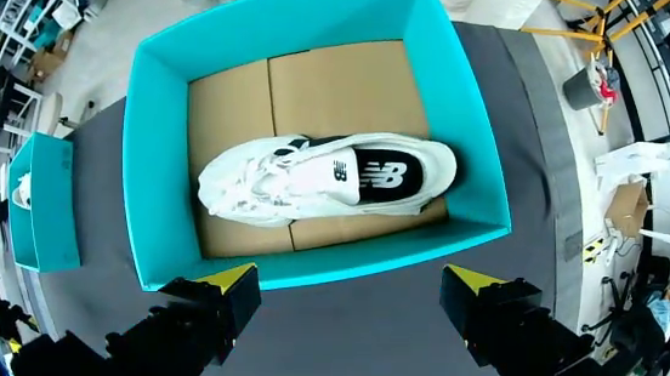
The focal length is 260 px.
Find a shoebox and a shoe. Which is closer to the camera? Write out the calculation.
Shoebox: at (310, 12), depth ≈ 26.4 cm
Shoe: at (297, 182), depth ≈ 23.6 cm
Depths: 23.6 < 26.4
Closer: shoe
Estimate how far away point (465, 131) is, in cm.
24.4
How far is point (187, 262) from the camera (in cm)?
27.3
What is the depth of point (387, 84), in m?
0.344
